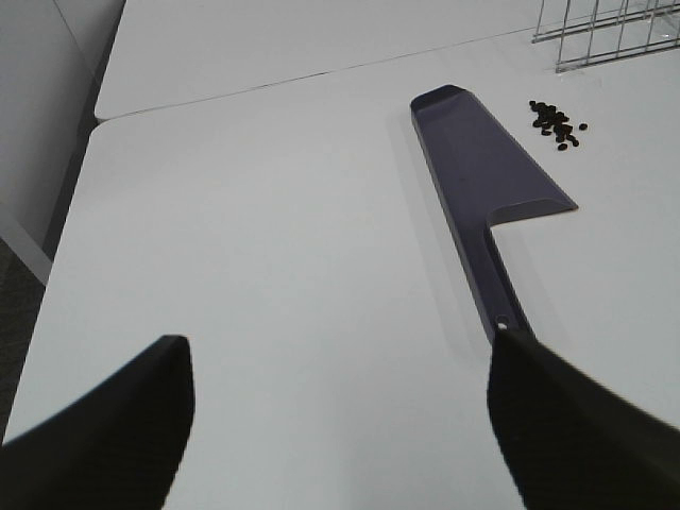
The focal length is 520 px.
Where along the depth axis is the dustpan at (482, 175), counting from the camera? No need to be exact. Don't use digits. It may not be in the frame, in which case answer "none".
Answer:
Fifty-three centimetres
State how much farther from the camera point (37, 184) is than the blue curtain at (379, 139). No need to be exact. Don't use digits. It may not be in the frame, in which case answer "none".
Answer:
none
